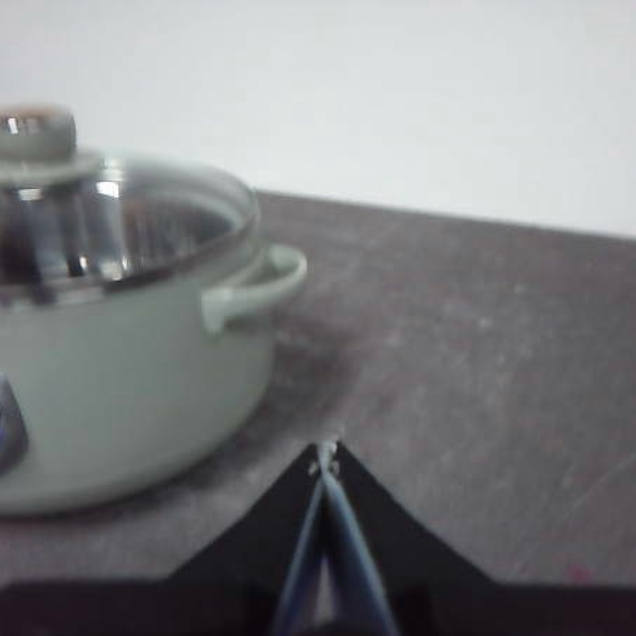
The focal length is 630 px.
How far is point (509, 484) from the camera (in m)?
0.37
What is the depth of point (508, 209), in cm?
77.4
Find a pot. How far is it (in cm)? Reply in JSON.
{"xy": [61, 353], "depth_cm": 28.0}
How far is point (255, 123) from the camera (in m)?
0.85
